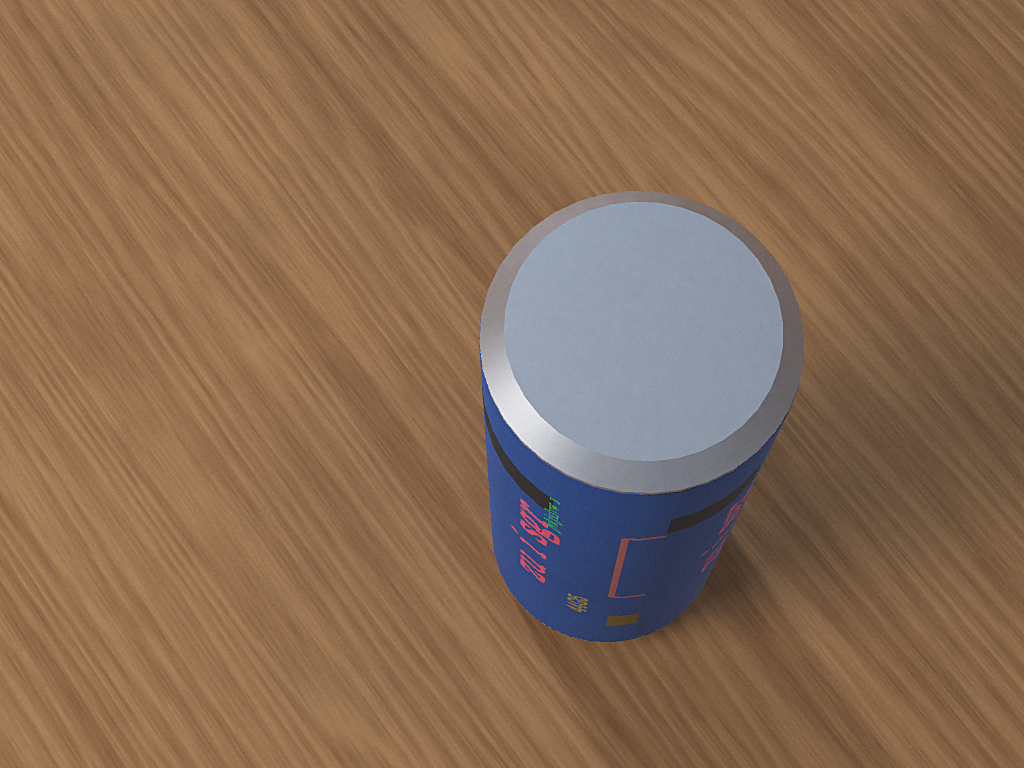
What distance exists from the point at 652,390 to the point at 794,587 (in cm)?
14.1

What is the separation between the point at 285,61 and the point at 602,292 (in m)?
0.20

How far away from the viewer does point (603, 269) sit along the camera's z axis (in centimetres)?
26.1

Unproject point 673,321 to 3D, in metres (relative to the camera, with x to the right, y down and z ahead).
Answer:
(0.026, -0.010, 0.258)

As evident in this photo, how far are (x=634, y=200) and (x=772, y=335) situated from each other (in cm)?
3.2

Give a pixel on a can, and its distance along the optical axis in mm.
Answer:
(629, 405), 253 mm

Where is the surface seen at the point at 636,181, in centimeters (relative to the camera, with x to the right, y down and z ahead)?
(3.2, -5.3, 41.5)

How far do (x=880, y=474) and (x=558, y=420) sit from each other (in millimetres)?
160

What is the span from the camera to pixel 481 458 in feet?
1.28

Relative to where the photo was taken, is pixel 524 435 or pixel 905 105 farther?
pixel 905 105

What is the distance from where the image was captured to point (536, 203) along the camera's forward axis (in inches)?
16.28

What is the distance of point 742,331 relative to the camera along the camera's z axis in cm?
25.7

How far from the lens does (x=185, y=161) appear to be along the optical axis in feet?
1.37

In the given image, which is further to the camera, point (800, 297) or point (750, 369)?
point (800, 297)

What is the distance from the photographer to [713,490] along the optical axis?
26.0 cm

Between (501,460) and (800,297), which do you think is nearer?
(501,460)

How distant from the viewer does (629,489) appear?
252 millimetres

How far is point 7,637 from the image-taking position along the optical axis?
14.80 inches
